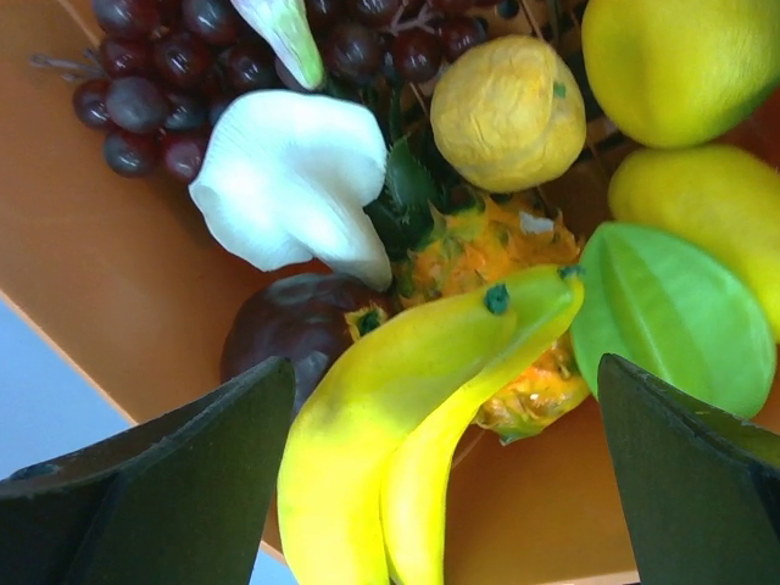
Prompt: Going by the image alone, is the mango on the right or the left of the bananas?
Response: right

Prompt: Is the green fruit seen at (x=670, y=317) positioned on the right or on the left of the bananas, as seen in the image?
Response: right

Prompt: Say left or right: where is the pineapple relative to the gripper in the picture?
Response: right

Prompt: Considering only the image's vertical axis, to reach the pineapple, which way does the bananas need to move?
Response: up

